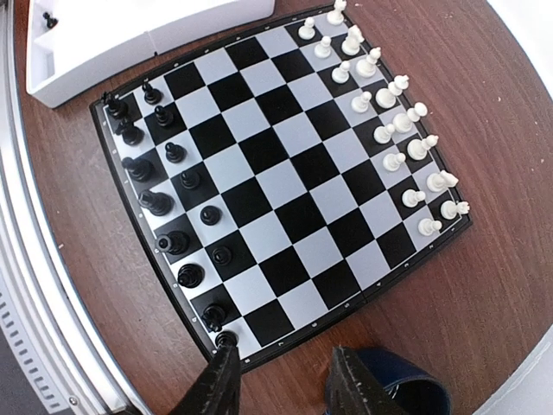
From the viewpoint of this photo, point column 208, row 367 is 7.7 cm away.
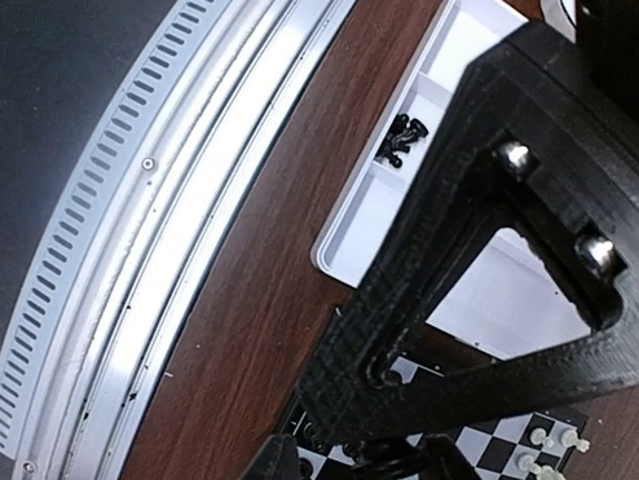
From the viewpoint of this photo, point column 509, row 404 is 6.3 cm away.
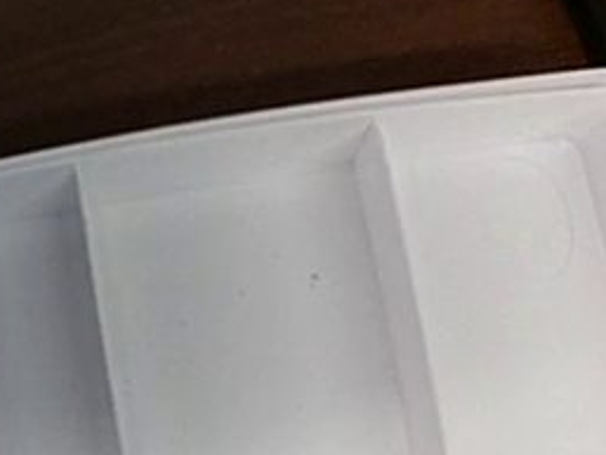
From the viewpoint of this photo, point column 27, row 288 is 22.0 cm away.
